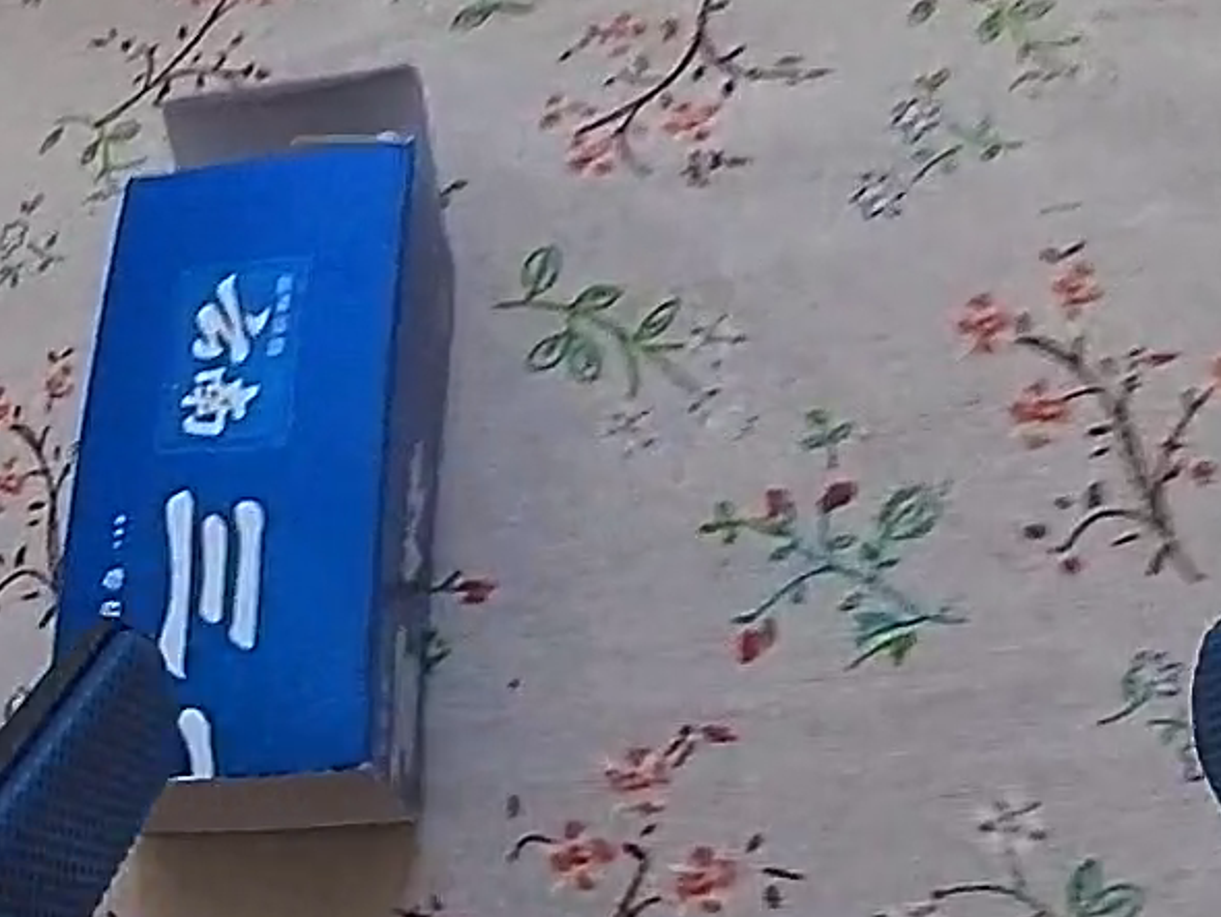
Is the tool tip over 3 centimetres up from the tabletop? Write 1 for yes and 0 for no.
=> 1
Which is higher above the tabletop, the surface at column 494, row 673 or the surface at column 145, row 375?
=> It's the surface at column 145, row 375.
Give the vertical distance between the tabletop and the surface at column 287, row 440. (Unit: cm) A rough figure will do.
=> Its height is 4 centimetres.
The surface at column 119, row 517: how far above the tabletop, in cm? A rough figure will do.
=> It's 4 centimetres up.
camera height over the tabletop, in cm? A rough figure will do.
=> The camera is at 20 centimetres.
